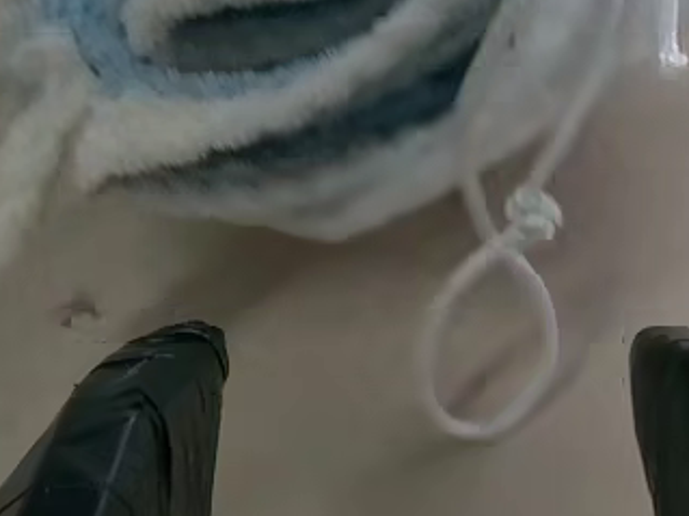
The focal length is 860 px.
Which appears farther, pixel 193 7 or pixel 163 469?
pixel 193 7

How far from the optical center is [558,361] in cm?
14.3

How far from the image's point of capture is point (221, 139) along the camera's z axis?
0.115 m

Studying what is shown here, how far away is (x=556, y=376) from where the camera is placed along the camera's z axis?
0.141 meters

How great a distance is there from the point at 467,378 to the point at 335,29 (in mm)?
61

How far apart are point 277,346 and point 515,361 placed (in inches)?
1.59

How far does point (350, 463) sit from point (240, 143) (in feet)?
0.171

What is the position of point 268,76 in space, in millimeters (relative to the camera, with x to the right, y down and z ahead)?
(-10, -25, 117)

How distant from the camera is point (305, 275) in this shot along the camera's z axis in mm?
154

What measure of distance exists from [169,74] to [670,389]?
0.076 metres

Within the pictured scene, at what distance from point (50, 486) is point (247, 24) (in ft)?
0.243

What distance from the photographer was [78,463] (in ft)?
0.215

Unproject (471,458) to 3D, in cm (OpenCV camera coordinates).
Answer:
(2.0, 3.1, 13.2)

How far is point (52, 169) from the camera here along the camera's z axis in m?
0.121

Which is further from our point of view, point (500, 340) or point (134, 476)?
point (500, 340)

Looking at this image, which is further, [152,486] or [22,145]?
[22,145]

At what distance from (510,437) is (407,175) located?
1.77 inches

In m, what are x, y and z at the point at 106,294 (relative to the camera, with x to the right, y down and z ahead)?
(-0.043, 0.007, 0.155)

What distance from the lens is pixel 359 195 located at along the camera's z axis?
0.124 meters

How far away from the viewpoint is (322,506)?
126 mm

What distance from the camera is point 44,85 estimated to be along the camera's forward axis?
4.79 inches
